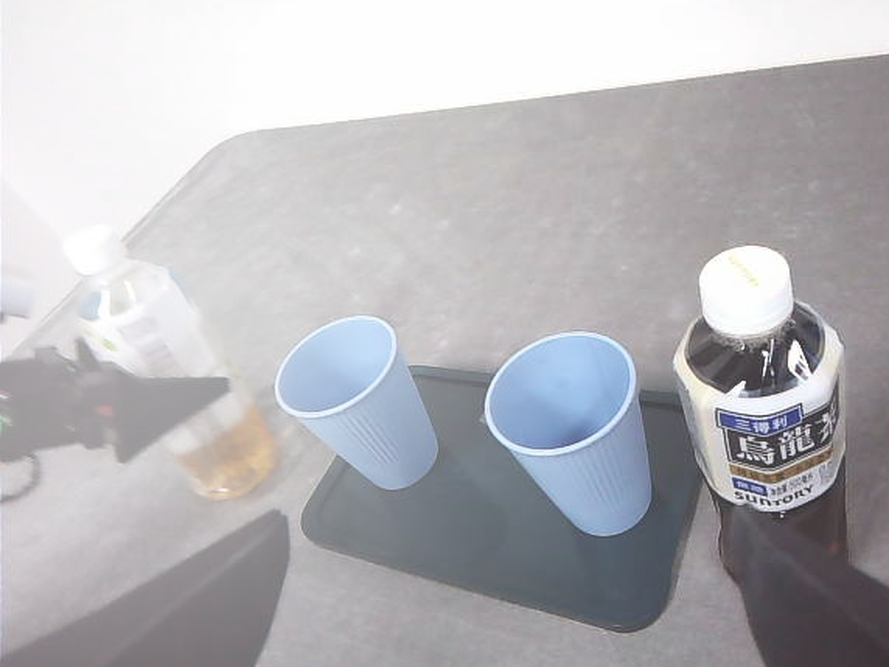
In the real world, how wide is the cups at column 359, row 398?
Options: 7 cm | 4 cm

7 cm

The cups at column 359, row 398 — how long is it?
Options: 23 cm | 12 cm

12 cm

